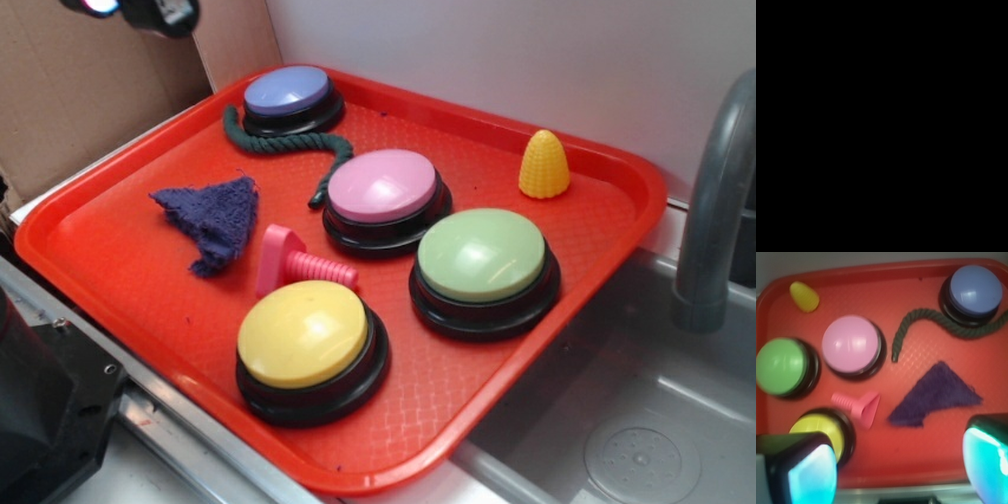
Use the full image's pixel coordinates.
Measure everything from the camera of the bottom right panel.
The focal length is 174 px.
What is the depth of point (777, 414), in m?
0.23
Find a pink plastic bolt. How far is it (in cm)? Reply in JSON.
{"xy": [858, 406], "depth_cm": 19.7}
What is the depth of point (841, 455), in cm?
20.6
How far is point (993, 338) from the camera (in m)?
0.25
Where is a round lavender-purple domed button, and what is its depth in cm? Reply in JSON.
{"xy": [975, 288], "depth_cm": 21.9}
